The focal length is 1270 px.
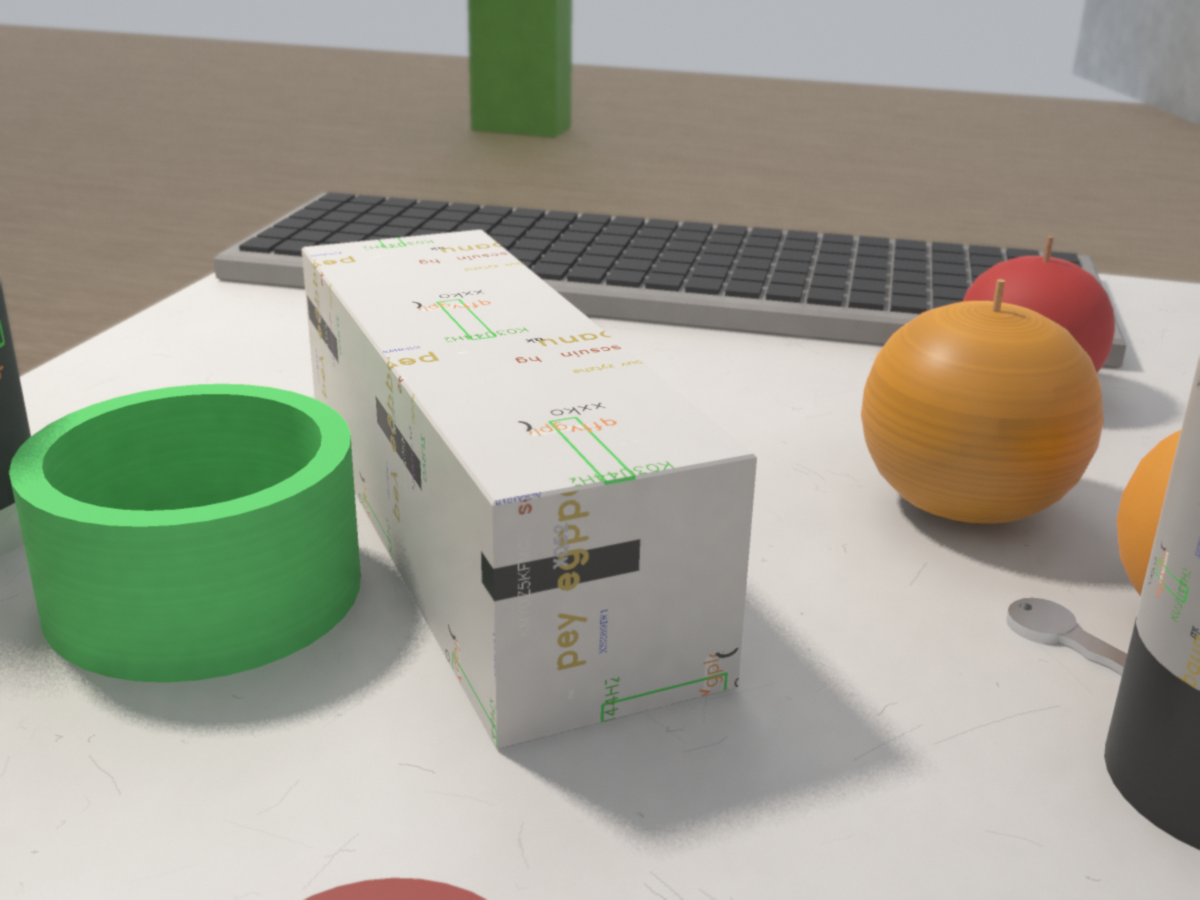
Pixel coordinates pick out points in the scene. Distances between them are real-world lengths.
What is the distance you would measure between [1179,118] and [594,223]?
13.914 feet

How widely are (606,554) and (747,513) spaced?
0.04 metres

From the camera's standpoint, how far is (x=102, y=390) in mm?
515

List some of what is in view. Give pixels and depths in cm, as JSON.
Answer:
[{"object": "box", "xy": [532, 484], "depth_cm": 29.5}]

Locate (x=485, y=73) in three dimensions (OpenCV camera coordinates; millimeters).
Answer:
(-344, -1130, 3805)

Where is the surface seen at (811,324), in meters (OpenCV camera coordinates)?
(0.097, -0.057, 0.580)

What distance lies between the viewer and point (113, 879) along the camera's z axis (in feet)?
0.91

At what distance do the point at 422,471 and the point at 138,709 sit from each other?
9.6 cm

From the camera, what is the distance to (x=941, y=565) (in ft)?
1.32

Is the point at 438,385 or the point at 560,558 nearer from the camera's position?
the point at 560,558

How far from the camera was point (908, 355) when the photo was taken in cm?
40.6

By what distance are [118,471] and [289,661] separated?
9.1 centimetres

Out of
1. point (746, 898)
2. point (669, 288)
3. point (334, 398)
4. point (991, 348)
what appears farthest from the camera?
point (669, 288)

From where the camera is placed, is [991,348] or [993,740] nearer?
[993,740]

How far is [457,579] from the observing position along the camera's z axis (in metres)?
0.33

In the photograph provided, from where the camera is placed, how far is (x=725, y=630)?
332 millimetres

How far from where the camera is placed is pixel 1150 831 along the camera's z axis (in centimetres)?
29.7

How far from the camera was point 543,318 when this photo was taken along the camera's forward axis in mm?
396
